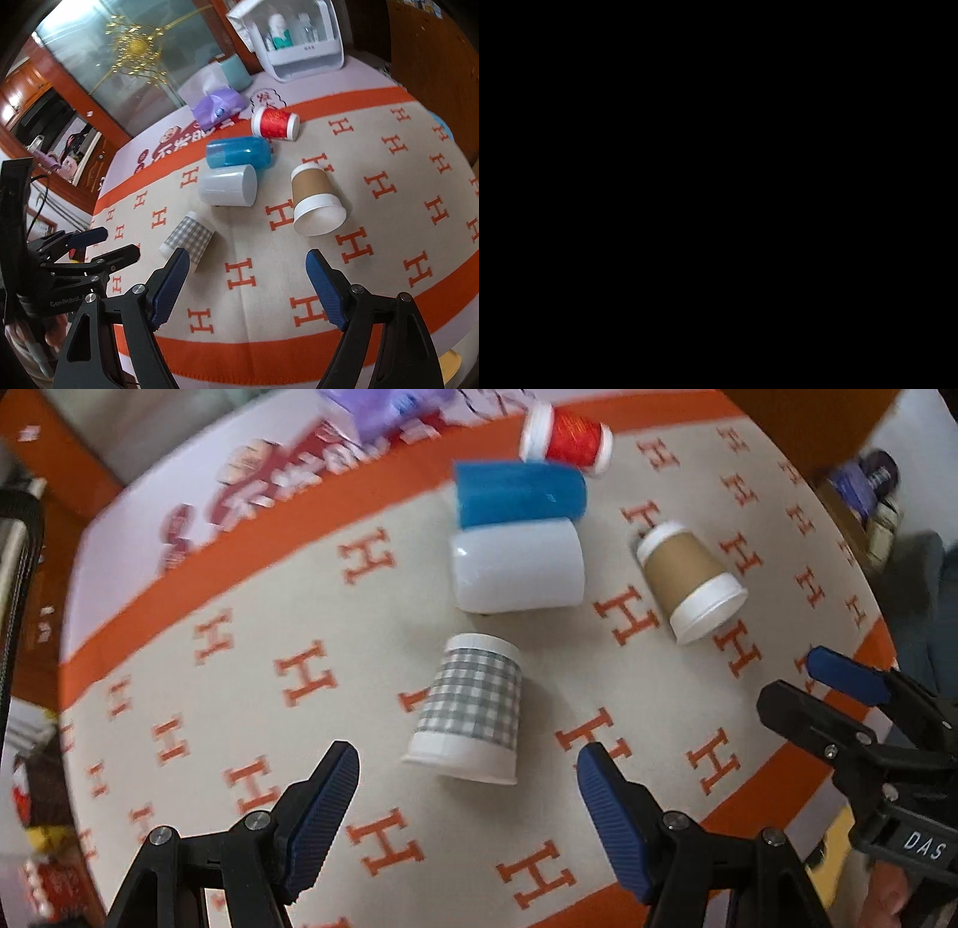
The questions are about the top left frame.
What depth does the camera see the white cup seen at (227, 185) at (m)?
0.298 meters.
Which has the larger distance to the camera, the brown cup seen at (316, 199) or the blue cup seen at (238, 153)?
The blue cup.
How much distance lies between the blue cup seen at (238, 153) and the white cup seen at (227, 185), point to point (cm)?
6.5 centimeters.
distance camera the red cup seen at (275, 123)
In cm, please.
32.9 centimeters.
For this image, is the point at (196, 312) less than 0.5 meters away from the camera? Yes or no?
Yes.
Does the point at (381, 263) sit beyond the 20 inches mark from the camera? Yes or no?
No.
